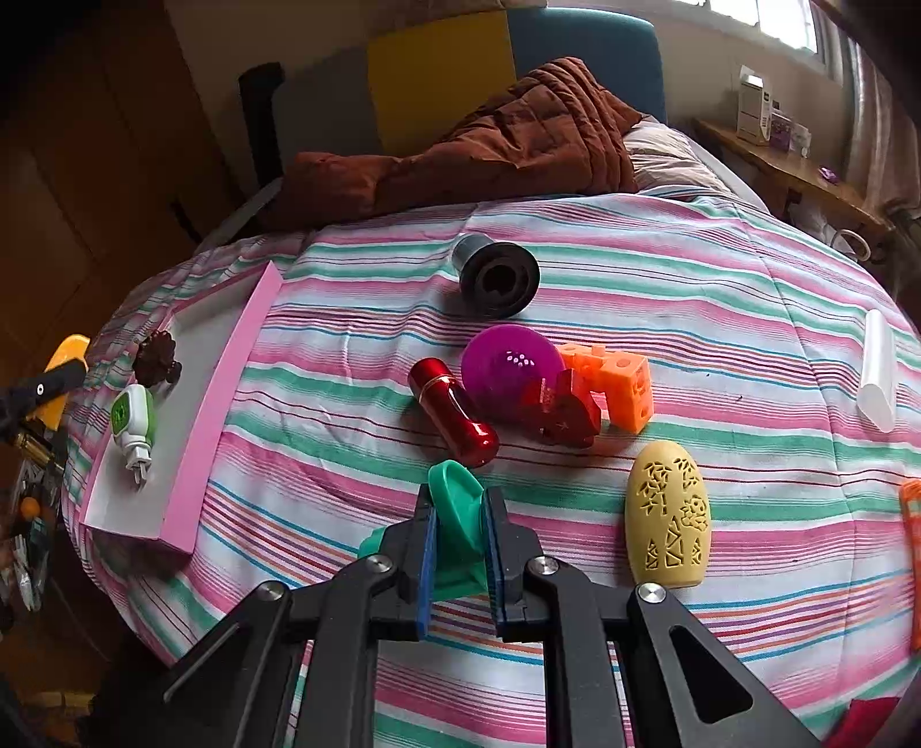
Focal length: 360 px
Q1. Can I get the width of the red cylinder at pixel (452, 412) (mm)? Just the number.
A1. 22

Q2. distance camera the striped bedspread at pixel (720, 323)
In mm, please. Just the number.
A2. 212

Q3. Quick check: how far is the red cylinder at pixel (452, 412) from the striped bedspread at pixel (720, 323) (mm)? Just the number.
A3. 216

